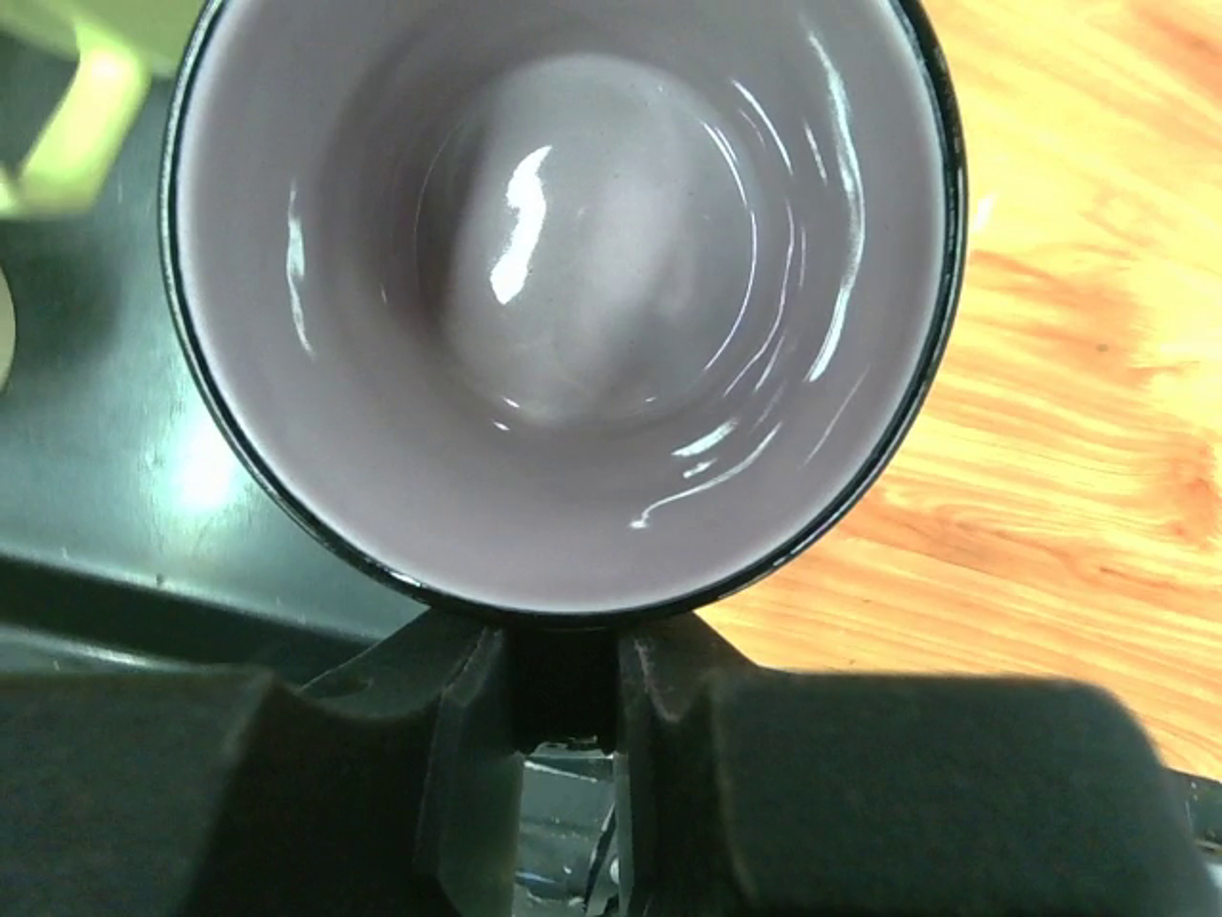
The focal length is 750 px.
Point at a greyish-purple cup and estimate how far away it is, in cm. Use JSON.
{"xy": [566, 295], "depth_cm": 12.1}
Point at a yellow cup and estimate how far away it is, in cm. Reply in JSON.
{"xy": [125, 42], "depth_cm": 15.9}
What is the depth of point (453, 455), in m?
0.112
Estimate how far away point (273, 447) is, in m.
0.089
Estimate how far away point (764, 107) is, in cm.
10.2
